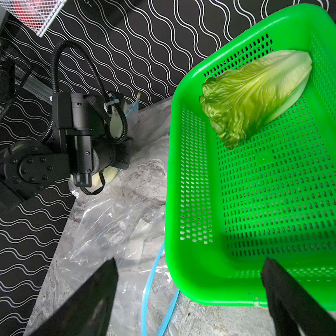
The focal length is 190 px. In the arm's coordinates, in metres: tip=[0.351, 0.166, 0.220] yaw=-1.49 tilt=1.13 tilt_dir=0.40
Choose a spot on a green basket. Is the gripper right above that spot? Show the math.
Green basket: at (220, 293)
Going straight down, the gripper lands at: (280, 287)
Gap right in the picture ≈ -0.037 m
Gap up in the picture ≈ -0.007 m
Picture right, in the arm's axes = (cos(yaw), sin(yaw)) = (cos(-1.49), sin(-1.49)) = (0.081, -0.997)
Picture up, in the arm's axes = (-sin(yaw), cos(yaw)) = (0.997, 0.081)
Move = gap right × picture right + gap up × picture up = -0.037 × (0.081, -0.997) + (-0.007) × (0.997, 0.081) = (-0.010, 0.036) m
Target = tip + move = (0.351, 0.166) + (-0.010, 0.036) = (0.341, 0.202) m
Length of the move = √((-0.010)² + 0.036²) = 0.037 m
Lined up (within 0.02 m)? 0.037 ≥ 0.02, so no
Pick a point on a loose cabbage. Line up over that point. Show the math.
Loose cabbage: at (253, 93)
Going straight down, the gripper lands at: (280, 287)
Gap right in the picture ≈ 0.035 m (measured parallel to the ground, though from here the point appears left of the landing spot)
Gap up in the picture ≈ 0.217 m
Picture right, in the arm's axes = (cos(yaw), sin(yaw)) = (cos(-1.49), sin(-1.49)) = (0.081, -0.997)
Picture up, in the arm's axes = (-sin(yaw), cos(yaw)) = (0.997, 0.081)
Move = gap right × picture right + gap up × picture up = 0.035 × (0.081, -0.997) + 0.217 × (0.997, 0.081) = (0.219, -0.017) m
Target = tip + move = (0.351, 0.166) + (0.219, -0.017) = (0.570, 0.149) m
Length of the move = √(0.219² + (-0.017)²) = 0.220 m
Lined up already (within 0.02 m)? 0.220 ≥ 0.02, so no
